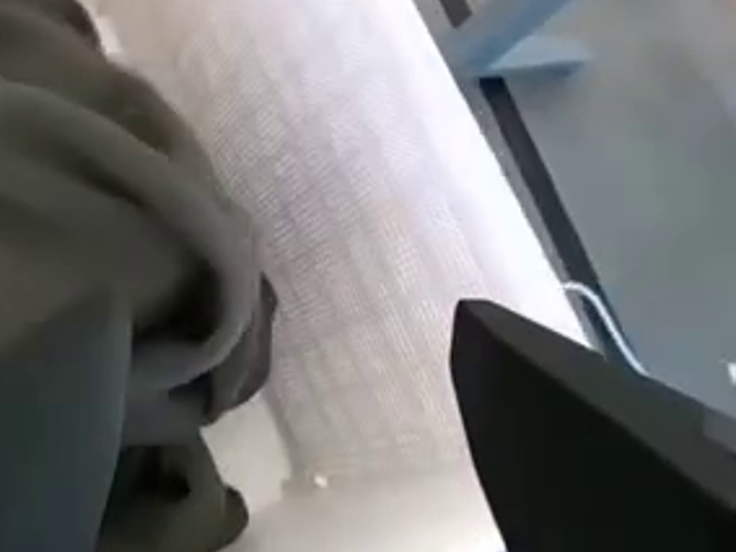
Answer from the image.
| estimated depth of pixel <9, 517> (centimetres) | 6 |
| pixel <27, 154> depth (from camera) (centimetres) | 24 |
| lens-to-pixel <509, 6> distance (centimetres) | 159 |
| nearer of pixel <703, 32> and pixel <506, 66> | pixel <506, 66> |
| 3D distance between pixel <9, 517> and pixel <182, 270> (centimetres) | 20 |
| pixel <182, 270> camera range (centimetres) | 26 |
